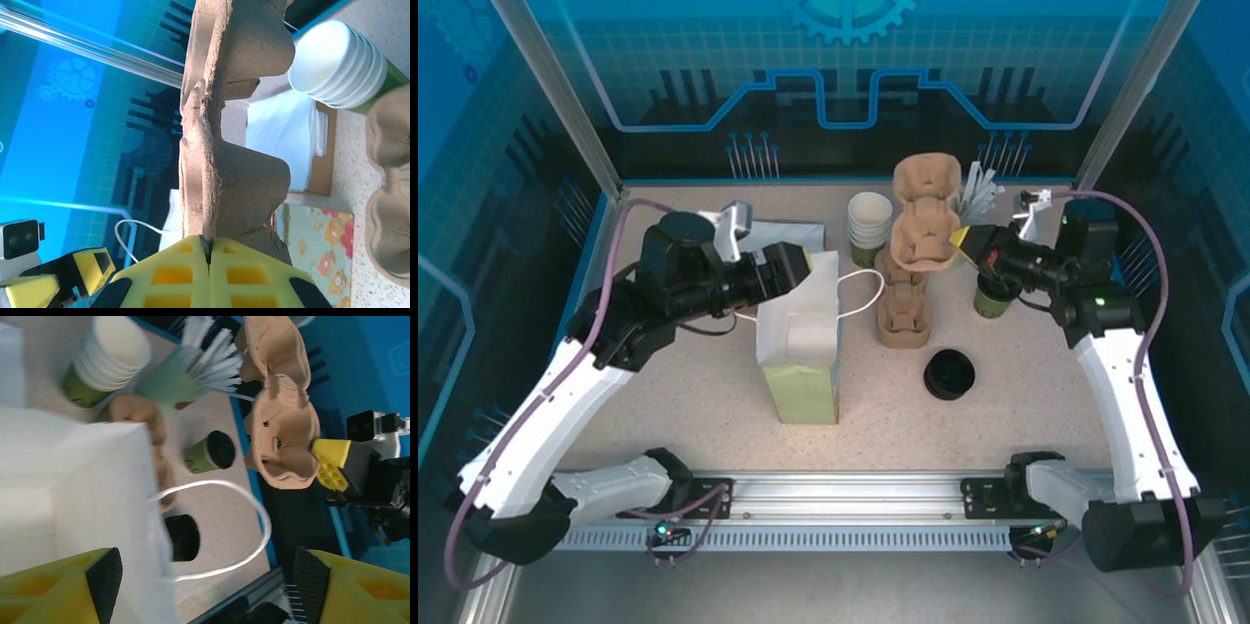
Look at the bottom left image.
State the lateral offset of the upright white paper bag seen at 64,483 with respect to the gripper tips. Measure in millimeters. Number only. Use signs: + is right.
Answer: -205
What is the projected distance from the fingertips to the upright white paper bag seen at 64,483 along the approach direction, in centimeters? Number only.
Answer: 23.4
